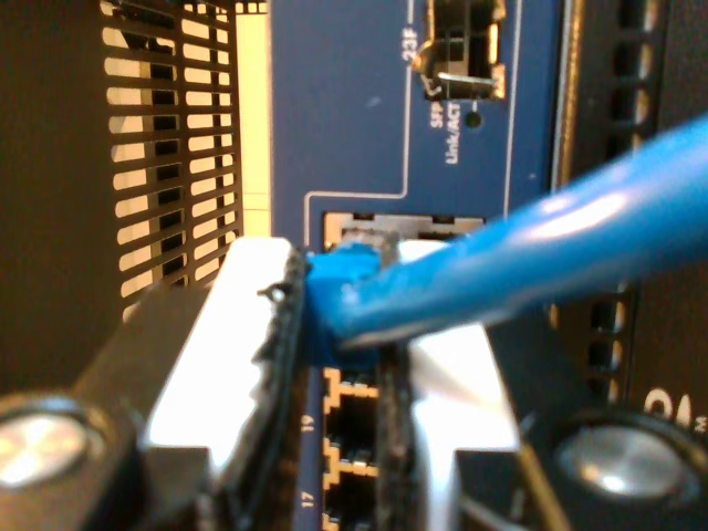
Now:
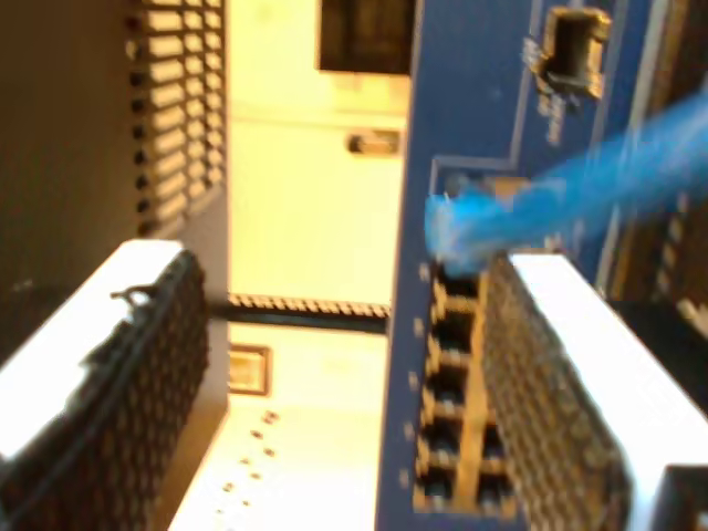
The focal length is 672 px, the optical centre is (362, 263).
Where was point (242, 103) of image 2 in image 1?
hidden
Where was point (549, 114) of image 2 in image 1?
[445, 127]
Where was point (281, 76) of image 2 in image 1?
hidden
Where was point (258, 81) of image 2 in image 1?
hidden
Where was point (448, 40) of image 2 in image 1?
[306, 40]
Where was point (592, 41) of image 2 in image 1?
[488, 25]
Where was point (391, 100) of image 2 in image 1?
hidden
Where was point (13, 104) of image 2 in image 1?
out of view
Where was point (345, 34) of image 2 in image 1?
hidden
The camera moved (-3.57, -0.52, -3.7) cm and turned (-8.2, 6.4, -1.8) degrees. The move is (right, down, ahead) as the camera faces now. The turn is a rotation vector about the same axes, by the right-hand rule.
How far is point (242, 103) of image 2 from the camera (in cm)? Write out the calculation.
Match in image 1: hidden, so can't triangulate
Depth by eye ≈ 243.4 cm
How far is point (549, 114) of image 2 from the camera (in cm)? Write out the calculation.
Match in image 1: (445, 127)
Lens distortion: small
With the camera's turn undone = (445, 127) rotated by (8.2, -6.4, 1.8) degrees = (377, 26)
Parallax in x = 377 - 549 = -172 px
Pixels from centre = 377 - 362 = 15 px
Depth = (focal length · move right - pixels from centre · move ahead) / parallax = (672 · (-3.57) - 15 · (-3.7)) / (-172) = (-2399.04 - (-55.5)) / (-172) = -2343.54 / (-172) = 13.6 cm
